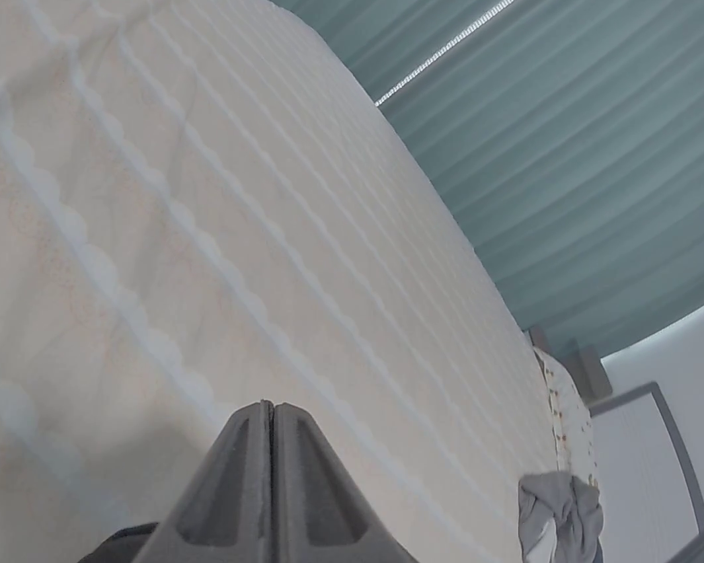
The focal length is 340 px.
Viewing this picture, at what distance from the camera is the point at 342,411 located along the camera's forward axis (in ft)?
0.90

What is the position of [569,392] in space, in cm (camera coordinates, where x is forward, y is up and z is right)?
(122.1, -42.8, 83.3)

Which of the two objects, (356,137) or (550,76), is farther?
(550,76)

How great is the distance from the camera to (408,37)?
1.23 metres

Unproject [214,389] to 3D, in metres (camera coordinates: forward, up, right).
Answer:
(0.186, -0.065, -0.077)

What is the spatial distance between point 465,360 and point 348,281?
0.33 meters

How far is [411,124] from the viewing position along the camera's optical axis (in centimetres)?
140.6

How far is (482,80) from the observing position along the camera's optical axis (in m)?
1.25

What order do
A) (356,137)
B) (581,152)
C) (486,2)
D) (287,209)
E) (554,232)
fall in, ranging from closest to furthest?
(287,209) < (356,137) < (486,2) < (581,152) < (554,232)

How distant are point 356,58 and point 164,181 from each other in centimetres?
143.1

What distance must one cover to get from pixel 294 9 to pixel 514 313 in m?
1.80

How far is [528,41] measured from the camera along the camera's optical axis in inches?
44.49

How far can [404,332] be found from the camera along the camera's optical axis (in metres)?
0.43

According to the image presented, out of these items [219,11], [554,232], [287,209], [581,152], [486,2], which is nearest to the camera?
[287,209]

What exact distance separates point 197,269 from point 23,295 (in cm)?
11.0

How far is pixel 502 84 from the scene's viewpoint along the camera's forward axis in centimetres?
124.2

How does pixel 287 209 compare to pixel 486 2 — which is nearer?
pixel 287 209

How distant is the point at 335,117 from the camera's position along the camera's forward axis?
0.61m

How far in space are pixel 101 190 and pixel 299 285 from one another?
0.17 meters

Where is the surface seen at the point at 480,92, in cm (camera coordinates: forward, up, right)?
(127.5, 74.7, 56.1)

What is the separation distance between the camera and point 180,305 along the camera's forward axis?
0.19 m

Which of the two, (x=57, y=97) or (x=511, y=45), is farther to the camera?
(x=511, y=45)

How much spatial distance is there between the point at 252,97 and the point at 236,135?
10.7 cm
